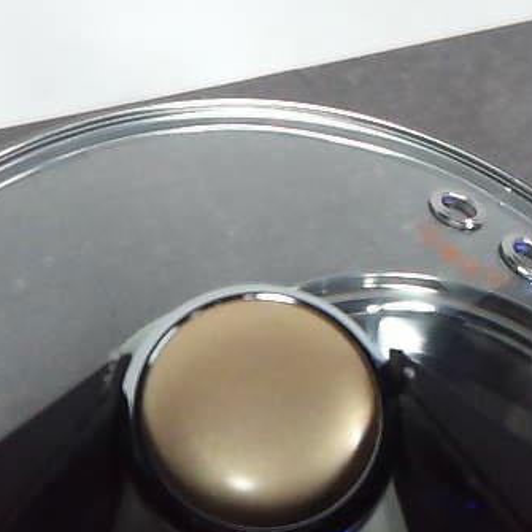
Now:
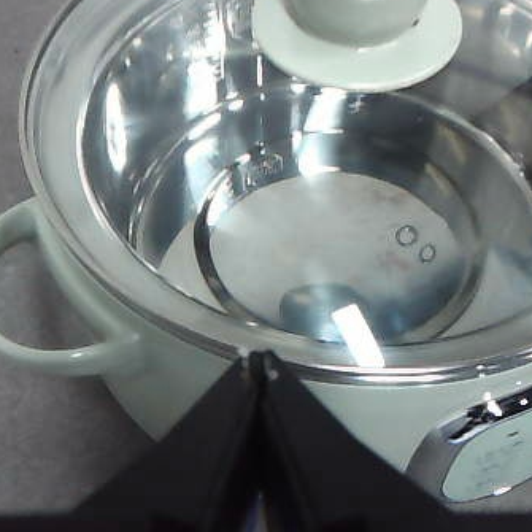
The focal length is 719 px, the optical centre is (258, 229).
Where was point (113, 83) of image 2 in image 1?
hidden
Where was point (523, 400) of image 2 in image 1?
out of view
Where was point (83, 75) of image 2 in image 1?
hidden
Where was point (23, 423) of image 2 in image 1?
out of view
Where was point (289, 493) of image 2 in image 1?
on the gripper
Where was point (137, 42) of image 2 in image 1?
hidden
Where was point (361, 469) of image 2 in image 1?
on the gripper
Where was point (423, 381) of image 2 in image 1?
out of view
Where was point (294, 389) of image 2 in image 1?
on the gripper
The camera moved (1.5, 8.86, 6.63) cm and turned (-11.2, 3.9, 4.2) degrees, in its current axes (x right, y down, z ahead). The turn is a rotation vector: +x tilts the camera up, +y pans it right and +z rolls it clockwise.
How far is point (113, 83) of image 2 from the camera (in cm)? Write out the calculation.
Same point in image 1: hidden, so can't triangulate
Depth by eye: about 30.8 cm
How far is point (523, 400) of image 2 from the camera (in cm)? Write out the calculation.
Same point in image 1: out of view, so can't triangulate
Depth by eye: about 21.5 cm
